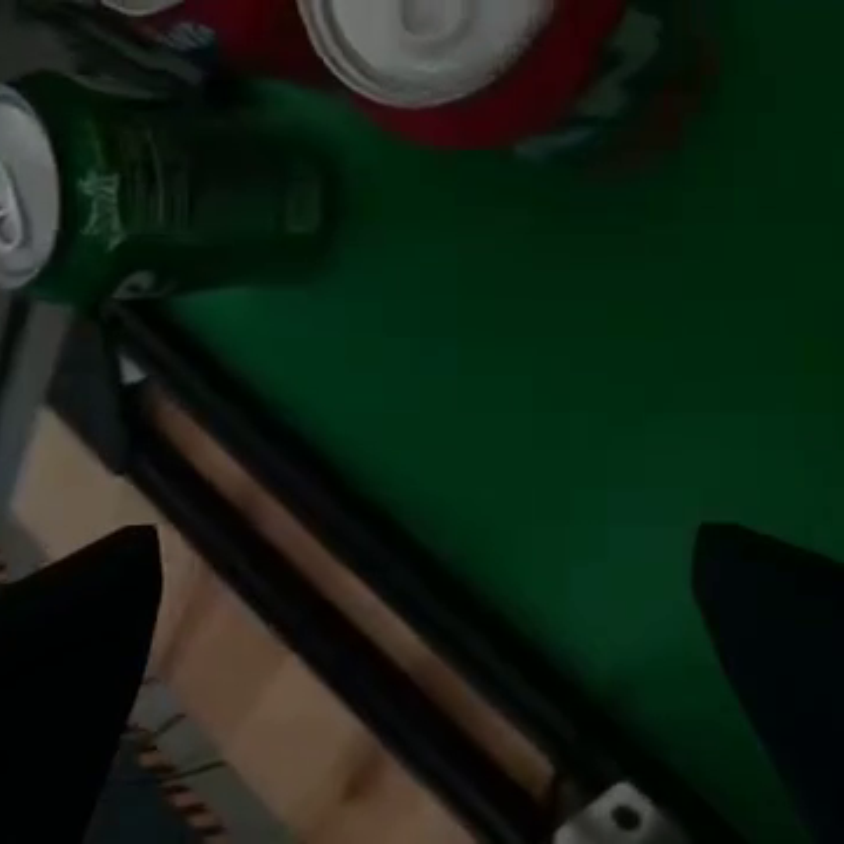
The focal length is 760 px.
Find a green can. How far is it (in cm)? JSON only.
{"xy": [123, 191], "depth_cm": 20.5}
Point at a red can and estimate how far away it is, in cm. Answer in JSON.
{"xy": [444, 55], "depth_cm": 13.2}
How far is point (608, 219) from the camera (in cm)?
24.1
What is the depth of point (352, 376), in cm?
30.6
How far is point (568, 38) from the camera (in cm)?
13.2
